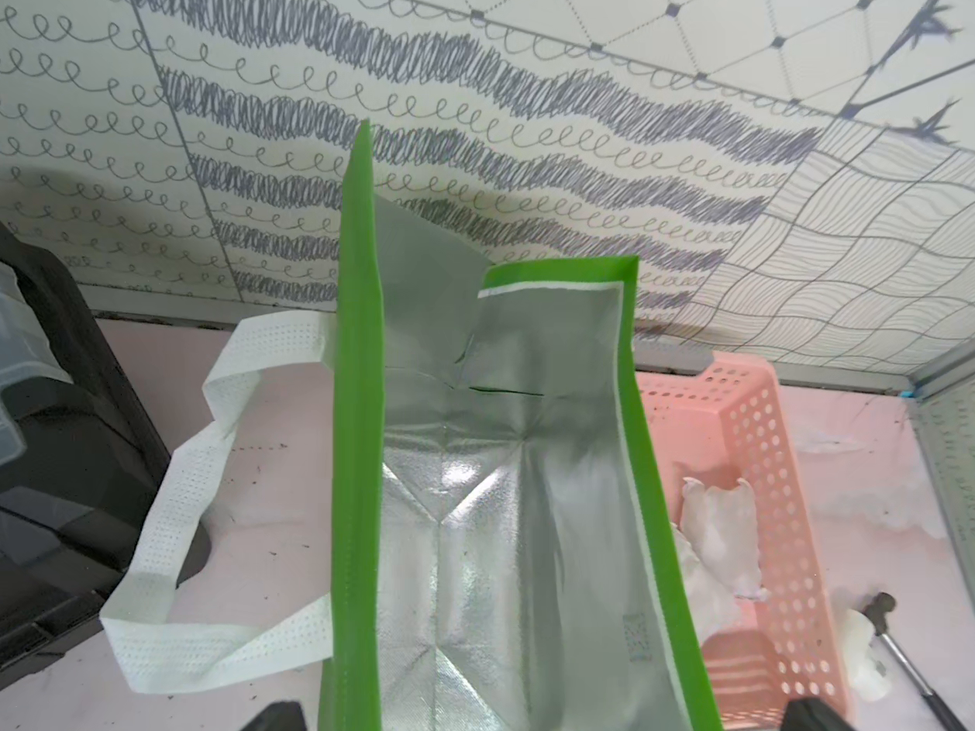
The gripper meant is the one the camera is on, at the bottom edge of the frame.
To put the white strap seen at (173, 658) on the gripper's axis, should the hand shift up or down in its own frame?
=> down
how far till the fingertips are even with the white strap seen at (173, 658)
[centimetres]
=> 8.1 centimetres
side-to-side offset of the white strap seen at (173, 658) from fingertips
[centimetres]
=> 14.2 centimetres left
